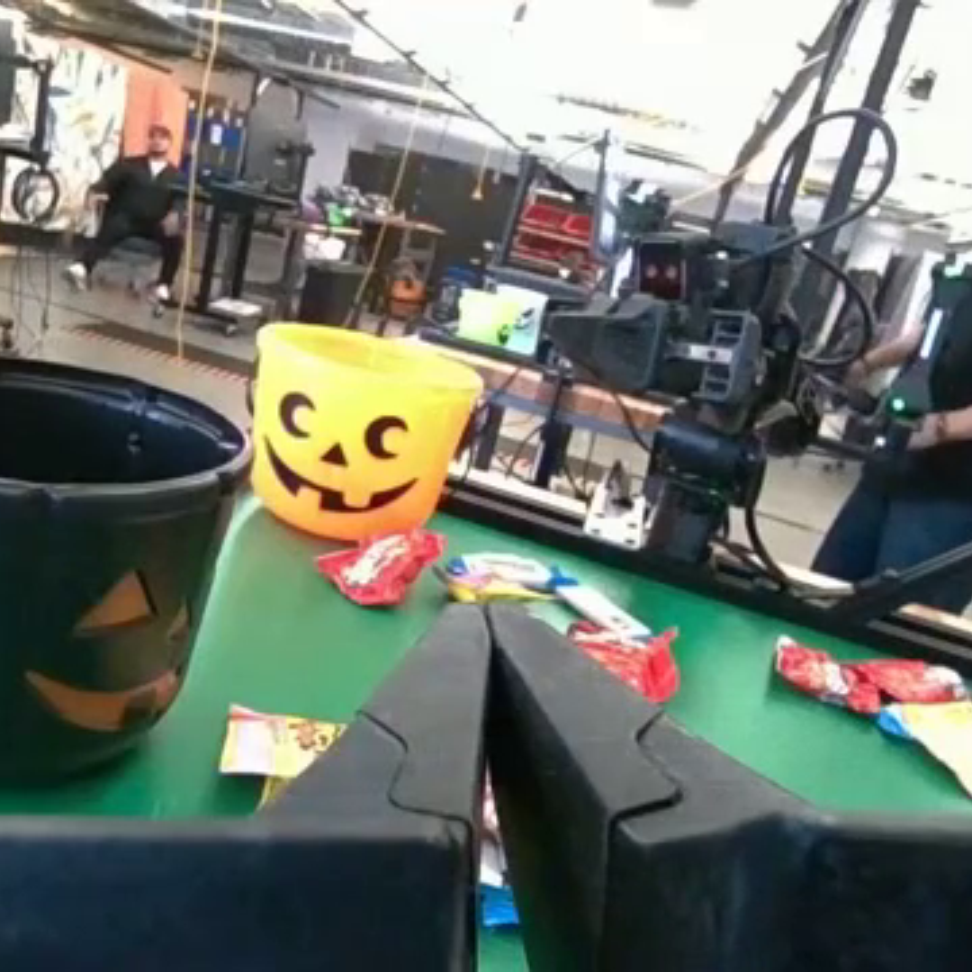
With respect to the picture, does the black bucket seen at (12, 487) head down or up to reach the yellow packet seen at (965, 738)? down
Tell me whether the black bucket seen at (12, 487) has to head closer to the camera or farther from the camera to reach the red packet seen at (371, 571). farther
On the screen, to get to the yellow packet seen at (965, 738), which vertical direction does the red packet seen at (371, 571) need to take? down
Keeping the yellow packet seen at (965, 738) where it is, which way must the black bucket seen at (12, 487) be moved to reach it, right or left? right
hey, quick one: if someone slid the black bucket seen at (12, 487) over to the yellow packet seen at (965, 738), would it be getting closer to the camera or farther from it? farther
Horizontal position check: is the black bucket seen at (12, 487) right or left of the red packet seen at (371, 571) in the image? left
